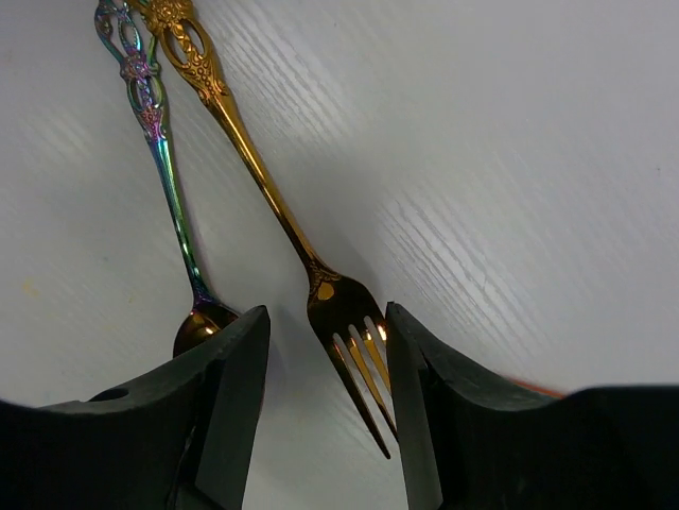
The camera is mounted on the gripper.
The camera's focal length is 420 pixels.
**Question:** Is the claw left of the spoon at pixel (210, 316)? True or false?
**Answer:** false

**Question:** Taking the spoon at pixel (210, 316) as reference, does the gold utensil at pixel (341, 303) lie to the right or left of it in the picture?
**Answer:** right

